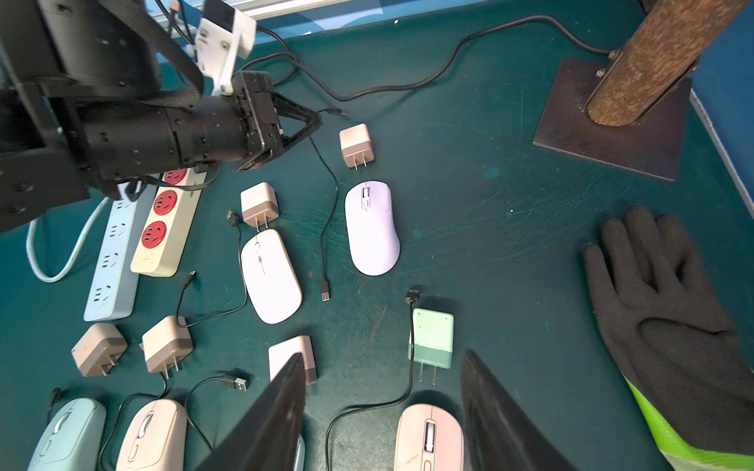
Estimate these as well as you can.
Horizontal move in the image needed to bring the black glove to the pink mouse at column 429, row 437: left.
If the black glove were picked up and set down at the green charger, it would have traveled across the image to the left.
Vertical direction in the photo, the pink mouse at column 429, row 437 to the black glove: up.
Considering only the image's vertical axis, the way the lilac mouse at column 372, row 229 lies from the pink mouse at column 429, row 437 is up.
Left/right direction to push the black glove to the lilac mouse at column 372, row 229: left.
